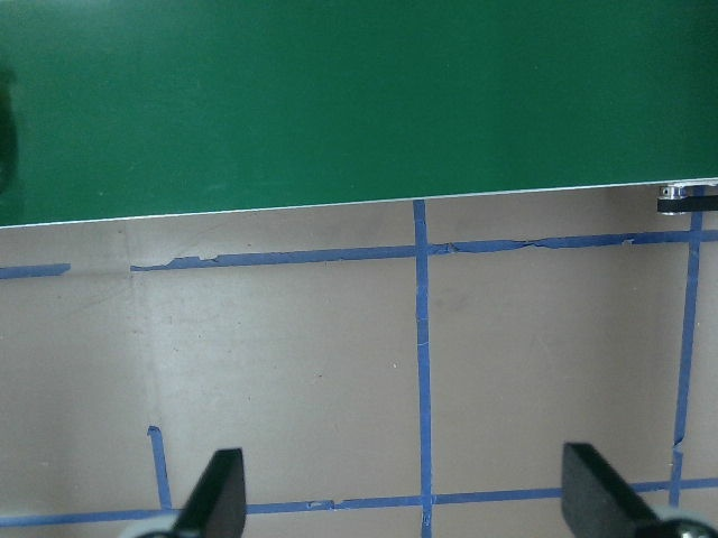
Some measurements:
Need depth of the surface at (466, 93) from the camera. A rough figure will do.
In this image, the depth of the surface at (466, 93) is roughly 14in.
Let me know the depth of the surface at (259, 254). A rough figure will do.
The image puts the surface at (259, 254) at a depth of 18in.
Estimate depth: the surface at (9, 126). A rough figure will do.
The estimated depth of the surface at (9, 126) from the camera is 14in.
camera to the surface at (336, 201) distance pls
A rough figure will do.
The surface at (336, 201) lies at roughly 14in from the camera.
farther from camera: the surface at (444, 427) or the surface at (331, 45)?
Out of the surface at (444, 427) and the surface at (331, 45), the one further from the camera is the surface at (444, 427).
